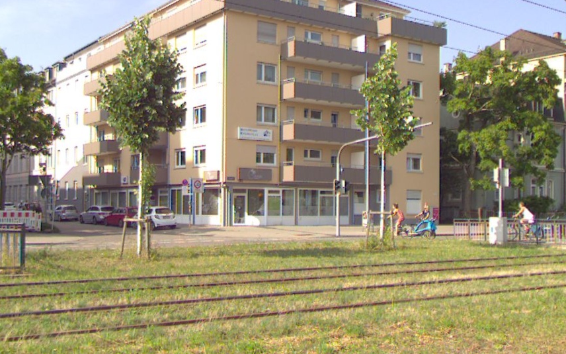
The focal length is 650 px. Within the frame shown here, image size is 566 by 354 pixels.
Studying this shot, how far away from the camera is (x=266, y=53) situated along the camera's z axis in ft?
150

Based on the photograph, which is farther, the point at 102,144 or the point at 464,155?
the point at 464,155

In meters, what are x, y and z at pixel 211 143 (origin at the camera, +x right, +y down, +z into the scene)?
(-4.99, -2.19, 44.34)

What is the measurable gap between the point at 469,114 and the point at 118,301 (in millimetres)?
55556

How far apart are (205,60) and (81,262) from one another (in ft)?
105

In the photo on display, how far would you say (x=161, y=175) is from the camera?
161 feet

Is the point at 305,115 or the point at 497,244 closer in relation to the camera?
the point at 497,244

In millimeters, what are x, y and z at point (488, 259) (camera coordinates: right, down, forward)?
(5172, 2022, 17322)

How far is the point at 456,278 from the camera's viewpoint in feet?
42.9

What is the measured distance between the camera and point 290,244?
20.2 meters

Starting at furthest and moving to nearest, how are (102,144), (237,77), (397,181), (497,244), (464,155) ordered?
(464,155) > (102,144) > (397,181) > (237,77) > (497,244)

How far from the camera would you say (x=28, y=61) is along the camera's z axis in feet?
111

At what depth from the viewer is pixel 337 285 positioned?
11.4 meters

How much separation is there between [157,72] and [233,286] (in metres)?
7.79

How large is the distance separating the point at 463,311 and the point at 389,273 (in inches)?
178

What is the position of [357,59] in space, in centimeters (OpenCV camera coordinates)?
(530, -831, 4901)

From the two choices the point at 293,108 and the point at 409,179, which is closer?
the point at 293,108

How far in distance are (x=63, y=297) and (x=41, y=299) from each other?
1.52ft

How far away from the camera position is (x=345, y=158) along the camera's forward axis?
50.2 m

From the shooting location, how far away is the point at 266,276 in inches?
497

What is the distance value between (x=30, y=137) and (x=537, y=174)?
129ft

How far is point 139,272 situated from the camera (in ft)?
41.0

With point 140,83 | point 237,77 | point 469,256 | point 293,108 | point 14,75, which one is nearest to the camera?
point 140,83
